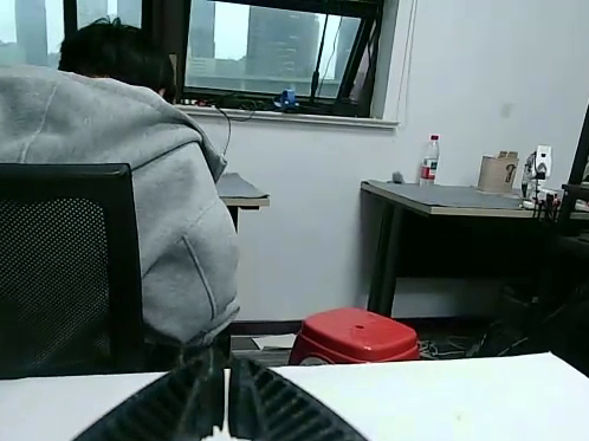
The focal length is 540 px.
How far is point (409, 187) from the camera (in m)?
1.506
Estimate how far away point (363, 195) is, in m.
1.564
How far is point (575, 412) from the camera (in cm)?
41.7
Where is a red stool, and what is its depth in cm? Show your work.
Pixel: (341, 336)
Edges: (297, 337), (416, 334)
Span in pixels = √((416 − 297)² + (337 − 334)²) = 119 px
Actual span ≈ 23.4 cm
Distance = focal length × actual span / span in pixels = 540 × 23.4 / 119 = 106.2 cm
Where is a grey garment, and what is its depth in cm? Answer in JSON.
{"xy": [6, 115], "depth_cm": 57.1}
